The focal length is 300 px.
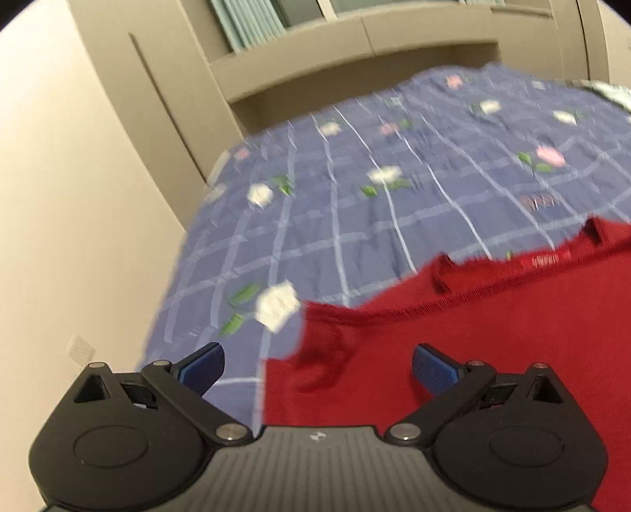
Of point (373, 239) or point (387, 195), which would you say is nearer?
point (373, 239)

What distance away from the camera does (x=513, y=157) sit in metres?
0.326

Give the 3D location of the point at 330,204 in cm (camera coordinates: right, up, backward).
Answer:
(1.8, 6.3, -36.4)

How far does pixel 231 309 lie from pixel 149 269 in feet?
3.748

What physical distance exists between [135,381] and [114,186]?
1.343 m

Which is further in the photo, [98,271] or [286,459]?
[98,271]

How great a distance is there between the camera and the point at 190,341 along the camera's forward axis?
10.23 inches

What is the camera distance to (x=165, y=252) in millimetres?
1341

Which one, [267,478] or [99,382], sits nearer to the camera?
[267,478]

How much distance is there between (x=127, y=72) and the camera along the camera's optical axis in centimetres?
99.2

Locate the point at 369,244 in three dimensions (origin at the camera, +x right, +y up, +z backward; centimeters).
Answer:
(5.2, 1.2, -28.3)

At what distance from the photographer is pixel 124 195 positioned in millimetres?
1129

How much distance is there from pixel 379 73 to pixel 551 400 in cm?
154.1

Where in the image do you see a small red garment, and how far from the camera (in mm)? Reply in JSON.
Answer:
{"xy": [474, 336], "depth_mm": 158}

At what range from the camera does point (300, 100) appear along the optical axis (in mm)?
1351

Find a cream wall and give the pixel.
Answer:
(68, 197)

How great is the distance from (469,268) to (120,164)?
4.774ft

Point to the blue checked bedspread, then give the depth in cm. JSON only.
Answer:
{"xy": [356, 205], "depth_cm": 34.1}

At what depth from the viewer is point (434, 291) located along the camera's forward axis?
0.642 ft

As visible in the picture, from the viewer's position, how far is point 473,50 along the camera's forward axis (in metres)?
1.091
